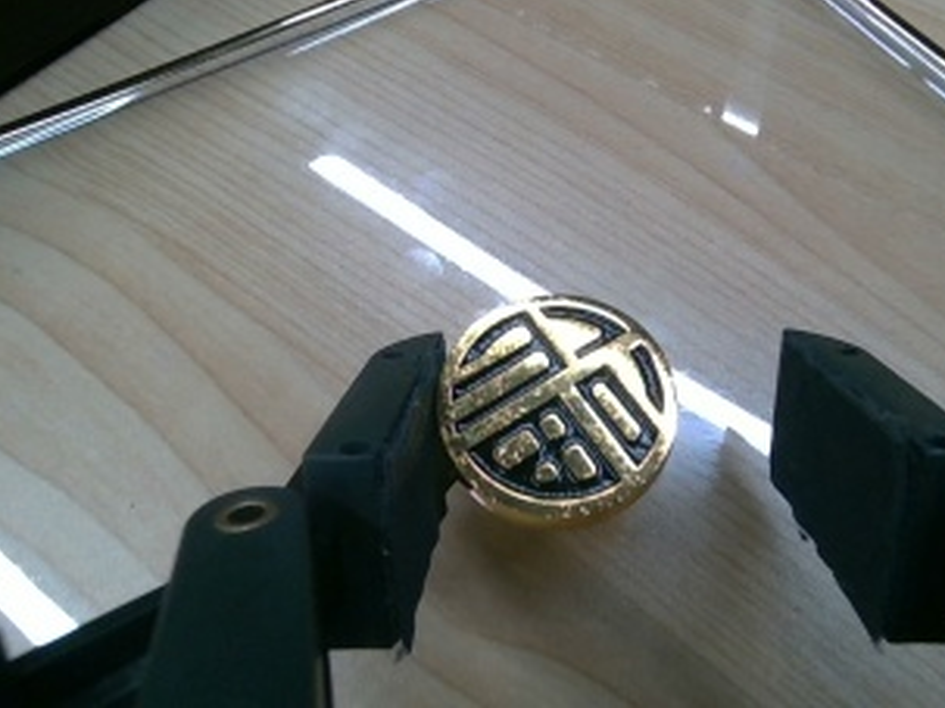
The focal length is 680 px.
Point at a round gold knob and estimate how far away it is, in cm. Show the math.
Pixel: (556, 388)
Edge pixels: (441, 411), (675, 411)
Span in the image = 675 - 441 = 234 px
Actual span ≈ 2.8 cm
Depth = focal length × actual span / span in the image = 680 × 2.8 / 234 = 8.1 cm
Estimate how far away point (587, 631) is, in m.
0.105
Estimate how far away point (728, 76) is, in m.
0.160
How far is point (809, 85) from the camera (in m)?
0.159
